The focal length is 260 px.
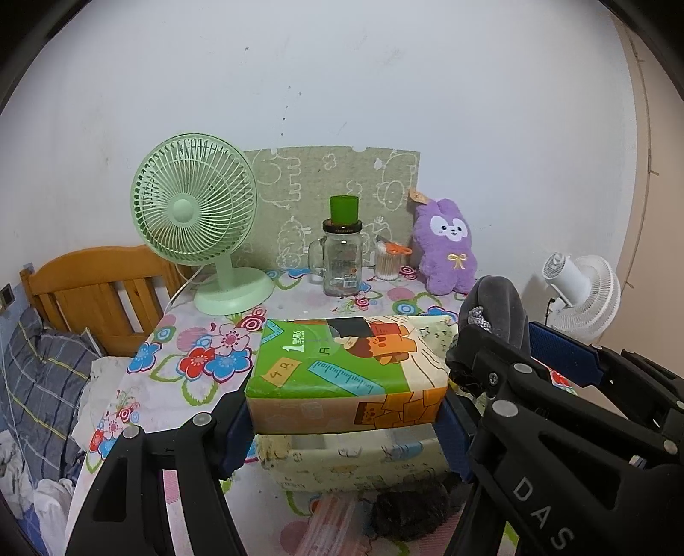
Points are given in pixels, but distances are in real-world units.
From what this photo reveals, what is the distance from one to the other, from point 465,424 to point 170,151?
1.387 feet

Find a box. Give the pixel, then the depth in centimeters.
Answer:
[354, 463], 15.0 centimeters

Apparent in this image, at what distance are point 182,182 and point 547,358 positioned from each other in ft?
1.39

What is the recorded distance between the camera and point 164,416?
0.25 metres

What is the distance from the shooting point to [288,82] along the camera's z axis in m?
0.40

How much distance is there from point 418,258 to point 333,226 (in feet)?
0.82

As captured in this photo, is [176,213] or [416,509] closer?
[416,509]

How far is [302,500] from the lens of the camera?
0.634 ft

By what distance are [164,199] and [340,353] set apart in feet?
1.18

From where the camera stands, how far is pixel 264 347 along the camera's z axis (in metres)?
0.10

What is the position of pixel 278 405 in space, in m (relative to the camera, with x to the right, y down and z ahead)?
(-0.021, 0.034, 0.078)

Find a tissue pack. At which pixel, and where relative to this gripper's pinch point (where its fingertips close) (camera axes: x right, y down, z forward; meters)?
(349, 372), offset (0.002, -0.010, -0.044)

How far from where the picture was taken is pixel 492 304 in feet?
0.39

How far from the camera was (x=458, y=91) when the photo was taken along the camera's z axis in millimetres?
425

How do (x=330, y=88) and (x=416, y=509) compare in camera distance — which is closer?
(x=416, y=509)

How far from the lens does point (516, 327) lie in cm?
11.1

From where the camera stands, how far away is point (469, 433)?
6.4cm

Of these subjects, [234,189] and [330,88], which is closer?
[234,189]

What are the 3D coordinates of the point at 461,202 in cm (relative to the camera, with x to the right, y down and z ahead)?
(28.9, -23.8, 57.8)
